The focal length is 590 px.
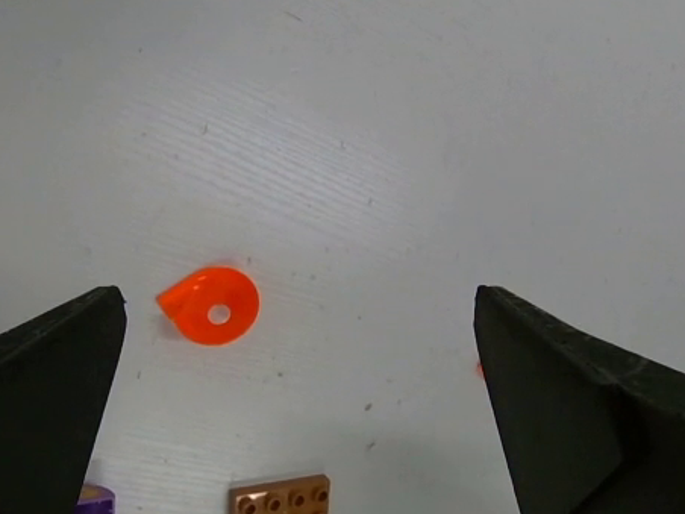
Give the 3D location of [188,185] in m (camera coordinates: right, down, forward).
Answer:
(-0.086, -0.040, 0.328)

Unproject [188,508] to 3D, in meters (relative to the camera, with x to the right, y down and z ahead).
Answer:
(-0.090, 0.147, 0.347)

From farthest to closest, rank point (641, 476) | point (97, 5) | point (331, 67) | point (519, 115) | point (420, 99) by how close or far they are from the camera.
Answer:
point (519, 115) > point (420, 99) > point (331, 67) > point (97, 5) > point (641, 476)

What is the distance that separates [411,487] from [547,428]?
1.136ft

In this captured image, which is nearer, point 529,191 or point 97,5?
point 97,5

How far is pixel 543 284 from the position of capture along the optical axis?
18.49 inches

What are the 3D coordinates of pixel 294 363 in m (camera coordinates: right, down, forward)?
(-0.030, 0.066, 0.371)

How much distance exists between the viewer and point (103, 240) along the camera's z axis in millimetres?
309

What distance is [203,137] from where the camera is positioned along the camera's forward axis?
0.329m

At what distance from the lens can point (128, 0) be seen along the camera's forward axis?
30.2 centimetres

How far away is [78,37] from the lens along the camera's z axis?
11.50 inches

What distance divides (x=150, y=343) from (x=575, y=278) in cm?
33.7

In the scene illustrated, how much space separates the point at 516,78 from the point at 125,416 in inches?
13.76

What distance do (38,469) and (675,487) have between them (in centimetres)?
10.1

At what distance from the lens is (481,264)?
0.437m

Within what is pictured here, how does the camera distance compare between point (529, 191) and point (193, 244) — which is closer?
point (193, 244)

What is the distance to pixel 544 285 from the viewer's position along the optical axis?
0.471 meters

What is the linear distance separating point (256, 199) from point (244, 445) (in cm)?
14.8

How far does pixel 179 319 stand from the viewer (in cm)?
32.4

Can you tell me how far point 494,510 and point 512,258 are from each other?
195mm

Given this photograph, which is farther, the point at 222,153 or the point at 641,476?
the point at 222,153

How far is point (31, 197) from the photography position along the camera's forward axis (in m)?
0.289

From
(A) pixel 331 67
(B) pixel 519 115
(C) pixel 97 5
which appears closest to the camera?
(C) pixel 97 5
